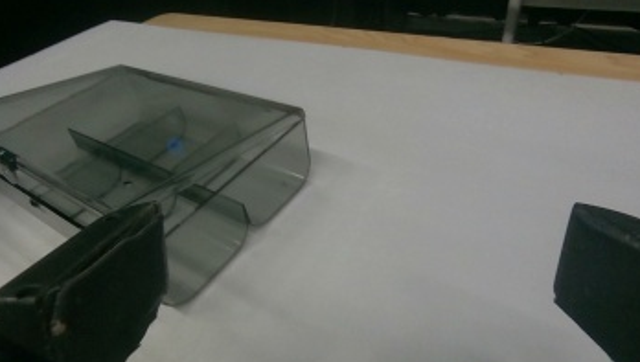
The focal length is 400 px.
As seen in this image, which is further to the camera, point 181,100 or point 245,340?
point 181,100

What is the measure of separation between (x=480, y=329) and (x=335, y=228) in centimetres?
9.0

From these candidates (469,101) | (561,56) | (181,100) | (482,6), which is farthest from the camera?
(482,6)

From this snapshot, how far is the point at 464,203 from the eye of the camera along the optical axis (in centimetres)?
22.9

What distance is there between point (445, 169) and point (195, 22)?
19.77 inches

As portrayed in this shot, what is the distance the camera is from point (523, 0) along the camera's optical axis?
1.509 meters

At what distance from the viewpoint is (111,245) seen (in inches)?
2.61

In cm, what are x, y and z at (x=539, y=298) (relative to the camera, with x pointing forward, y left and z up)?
(17.8, -10.0, -5.3)

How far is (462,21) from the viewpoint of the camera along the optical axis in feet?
6.668

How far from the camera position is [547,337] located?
0.165 metres

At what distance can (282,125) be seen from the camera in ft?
0.738

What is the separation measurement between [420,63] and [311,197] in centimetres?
19.8

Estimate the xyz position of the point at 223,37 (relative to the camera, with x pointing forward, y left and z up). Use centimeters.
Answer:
(48.7, 11.6, 17.3)

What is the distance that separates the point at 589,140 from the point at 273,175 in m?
0.206

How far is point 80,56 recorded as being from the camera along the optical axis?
49.7 centimetres

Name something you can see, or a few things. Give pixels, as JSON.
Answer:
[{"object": "box", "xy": [133, 147]}]

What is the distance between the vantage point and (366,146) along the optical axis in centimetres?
28.2

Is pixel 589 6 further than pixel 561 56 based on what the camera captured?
Yes
